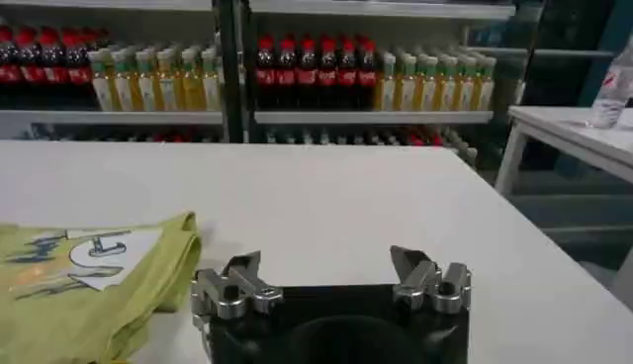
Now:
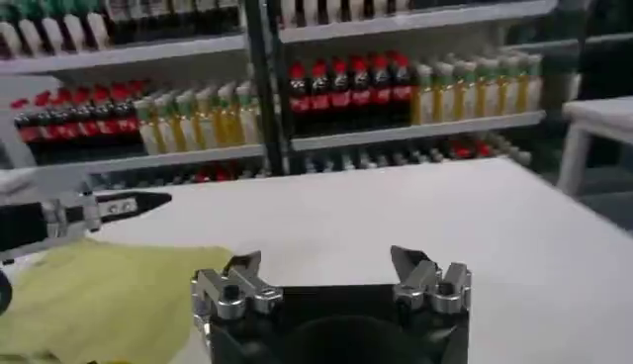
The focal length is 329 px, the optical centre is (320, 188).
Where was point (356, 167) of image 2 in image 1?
[318, 146]
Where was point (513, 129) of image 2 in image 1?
[464, 125]
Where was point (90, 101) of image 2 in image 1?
[36, 44]
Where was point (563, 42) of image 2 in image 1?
[515, 49]
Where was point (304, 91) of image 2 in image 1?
[270, 64]
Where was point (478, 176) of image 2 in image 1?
[420, 162]
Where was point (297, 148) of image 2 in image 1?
[259, 121]
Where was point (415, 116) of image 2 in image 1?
[377, 102]
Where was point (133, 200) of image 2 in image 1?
moved
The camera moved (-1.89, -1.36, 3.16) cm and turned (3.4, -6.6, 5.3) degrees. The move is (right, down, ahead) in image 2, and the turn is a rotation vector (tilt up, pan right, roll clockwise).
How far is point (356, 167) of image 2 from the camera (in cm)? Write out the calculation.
Same point in image 1: (318, 146)
Lens distortion: small
With the camera's turn undone = (318, 146) rotated by (-3.4, 6.6, -5.3) degrees = (353, 164)
Shift in x = 353 - 356 = -3 px, too small to triangulate
Estimated depth: about 126.8 cm
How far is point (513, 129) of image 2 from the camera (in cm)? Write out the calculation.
Same point in image 1: (464, 125)
Lens distortion: small
With the camera's turn undone = (464, 125) rotated by (-3.4, 6.6, -5.3) degrees = (504, 127)
Shift in x = 504 - 513 = -9 px, too small to triangulate
Estimated depth: about 128.6 cm
